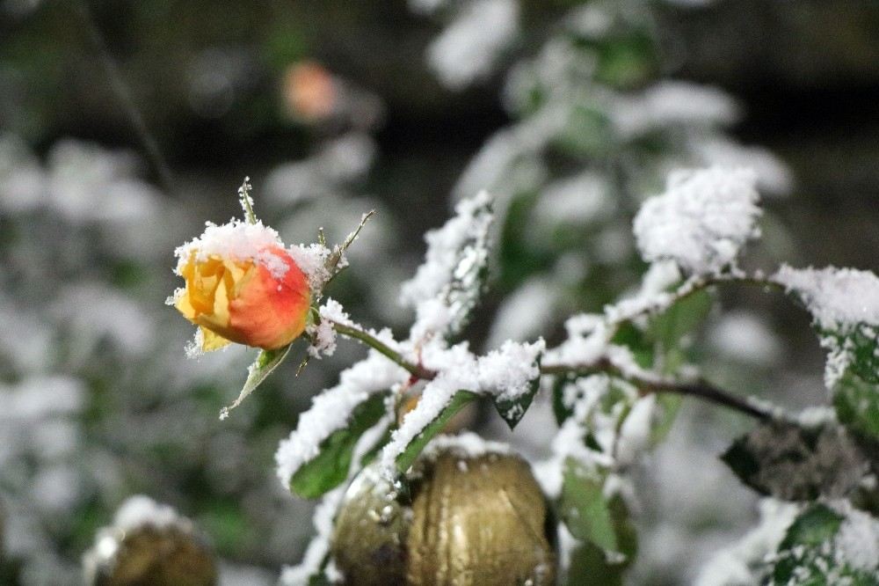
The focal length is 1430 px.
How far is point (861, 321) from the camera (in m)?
0.403
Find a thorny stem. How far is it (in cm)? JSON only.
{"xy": [585, 370], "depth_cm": 43.3}
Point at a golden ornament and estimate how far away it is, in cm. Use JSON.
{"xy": [448, 525], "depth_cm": 39.6}
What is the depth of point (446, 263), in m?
0.443
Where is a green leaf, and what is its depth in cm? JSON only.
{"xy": [798, 461], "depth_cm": 44.6}
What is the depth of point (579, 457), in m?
0.445
